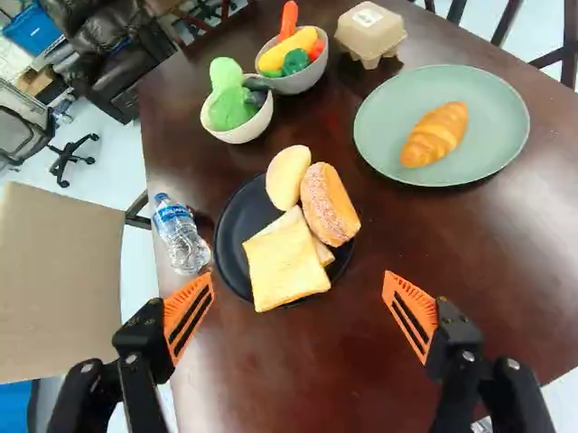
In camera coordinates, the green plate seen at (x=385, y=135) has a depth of 0.385 meters.
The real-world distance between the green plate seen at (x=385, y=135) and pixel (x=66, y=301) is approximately 0.807 meters.
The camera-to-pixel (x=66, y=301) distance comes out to 0.504 meters.
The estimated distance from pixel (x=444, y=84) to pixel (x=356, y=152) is 0.203 meters.
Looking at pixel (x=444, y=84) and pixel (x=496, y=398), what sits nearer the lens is pixel (x=496, y=398).
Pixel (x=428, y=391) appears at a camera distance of 0.247 meters.
